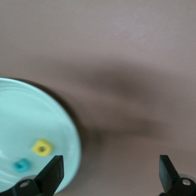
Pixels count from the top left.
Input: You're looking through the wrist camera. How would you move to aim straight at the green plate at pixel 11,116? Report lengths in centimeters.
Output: Slide 15.5 centimetres left and 2.6 centimetres up.
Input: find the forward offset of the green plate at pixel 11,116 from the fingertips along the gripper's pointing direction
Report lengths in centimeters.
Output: Looks like 7.9 centimetres.
